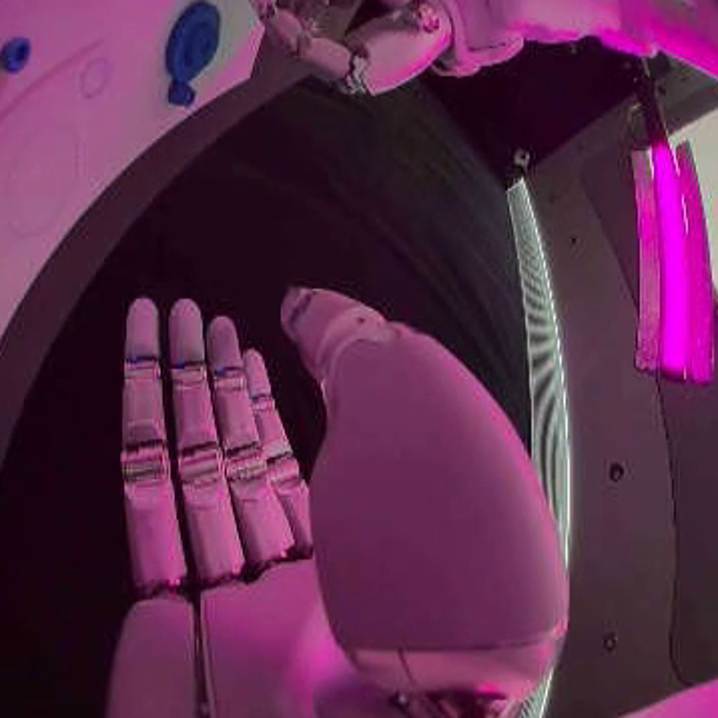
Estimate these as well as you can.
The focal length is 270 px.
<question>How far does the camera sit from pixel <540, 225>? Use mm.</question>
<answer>~2290 mm</answer>
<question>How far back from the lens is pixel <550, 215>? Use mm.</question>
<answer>~2200 mm</answer>
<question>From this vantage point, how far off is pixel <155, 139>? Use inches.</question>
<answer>~7.4 in</answer>
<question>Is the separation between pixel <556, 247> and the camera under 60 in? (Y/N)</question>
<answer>N</answer>
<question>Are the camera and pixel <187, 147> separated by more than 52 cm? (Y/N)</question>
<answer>N</answer>
